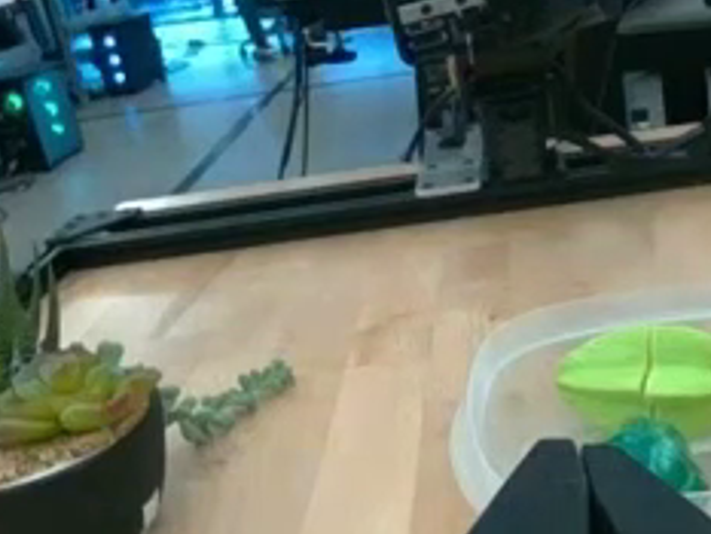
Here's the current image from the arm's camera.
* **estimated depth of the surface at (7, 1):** 4790 millimetres
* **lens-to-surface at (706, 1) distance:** 1040 millimetres
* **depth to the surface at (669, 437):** 342 millimetres
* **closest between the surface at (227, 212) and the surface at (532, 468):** the surface at (532, 468)
